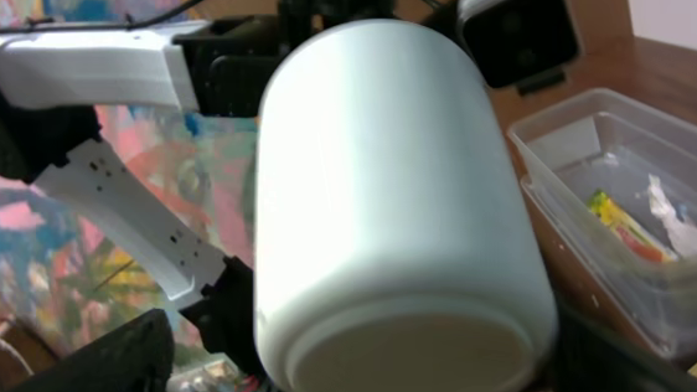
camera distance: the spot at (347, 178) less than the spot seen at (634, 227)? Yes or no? Yes.
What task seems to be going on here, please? Handling a white cup-like object
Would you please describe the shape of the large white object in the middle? It is roughly cylindrical with rounded edges.
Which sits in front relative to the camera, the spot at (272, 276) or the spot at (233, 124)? The spot at (272, 276).
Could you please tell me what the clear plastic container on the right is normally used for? Storing or holding things
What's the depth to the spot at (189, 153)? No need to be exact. Approximately 0.92 m.
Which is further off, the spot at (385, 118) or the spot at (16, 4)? The spot at (16, 4).
